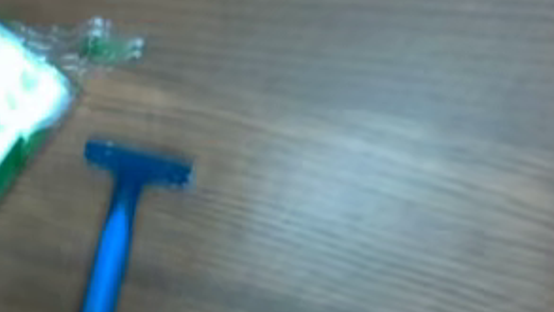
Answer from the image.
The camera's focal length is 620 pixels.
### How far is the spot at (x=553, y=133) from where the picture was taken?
Approximately 0.24 m

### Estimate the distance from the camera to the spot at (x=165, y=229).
Approximately 0.23 m

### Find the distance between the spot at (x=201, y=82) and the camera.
Approximately 0.24 m

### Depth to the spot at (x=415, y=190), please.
Approximately 0.24 m

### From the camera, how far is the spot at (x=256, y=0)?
Approximately 0.24 m

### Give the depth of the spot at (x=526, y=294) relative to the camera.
Approximately 0.24 m

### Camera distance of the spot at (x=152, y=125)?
Approximately 0.23 m

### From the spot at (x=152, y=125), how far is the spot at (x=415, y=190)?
Approximately 0.10 m

